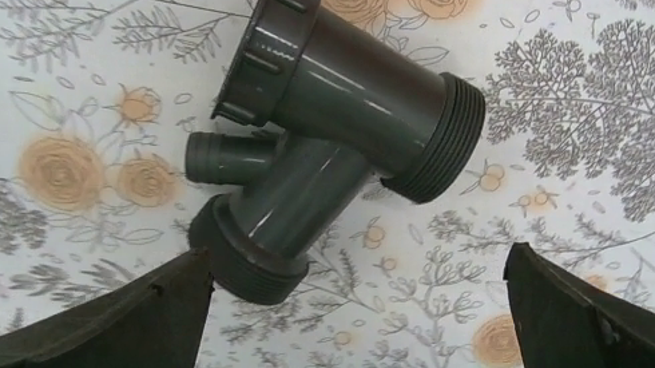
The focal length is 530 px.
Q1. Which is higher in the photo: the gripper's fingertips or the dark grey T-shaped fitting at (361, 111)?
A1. the dark grey T-shaped fitting at (361, 111)

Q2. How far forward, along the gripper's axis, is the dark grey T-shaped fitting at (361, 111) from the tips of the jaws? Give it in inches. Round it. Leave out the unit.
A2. 3

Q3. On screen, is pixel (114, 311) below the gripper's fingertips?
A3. yes

